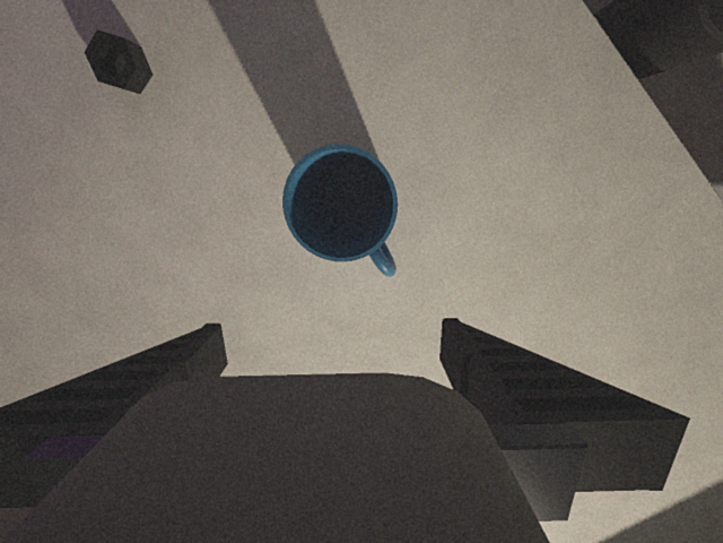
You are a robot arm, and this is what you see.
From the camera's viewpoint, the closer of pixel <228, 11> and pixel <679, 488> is pixel <228, 11>.
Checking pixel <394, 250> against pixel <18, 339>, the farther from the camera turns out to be pixel <18, 339>.
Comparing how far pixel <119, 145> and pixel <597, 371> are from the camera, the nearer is pixel <119, 145>.
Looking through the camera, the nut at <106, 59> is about 264 mm away.
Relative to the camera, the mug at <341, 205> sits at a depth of 304 mm.
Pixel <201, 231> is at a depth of 322 mm.
